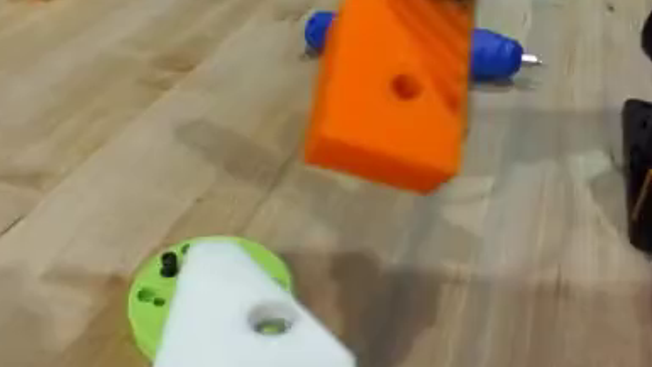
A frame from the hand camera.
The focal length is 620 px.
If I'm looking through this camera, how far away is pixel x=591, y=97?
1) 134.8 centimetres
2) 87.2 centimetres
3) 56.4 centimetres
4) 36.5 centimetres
3) 56.4 centimetres
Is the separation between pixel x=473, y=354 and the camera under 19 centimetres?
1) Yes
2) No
2) No
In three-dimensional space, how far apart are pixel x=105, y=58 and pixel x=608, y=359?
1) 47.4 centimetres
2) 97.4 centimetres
1) 47.4 centimetres
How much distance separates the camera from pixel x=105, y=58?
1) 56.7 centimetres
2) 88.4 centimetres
1) 56.7 centimetres
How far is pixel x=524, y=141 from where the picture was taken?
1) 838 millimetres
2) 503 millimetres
2) 503 millimetres
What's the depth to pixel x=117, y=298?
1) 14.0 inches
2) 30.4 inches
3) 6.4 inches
1) 14.0 inches
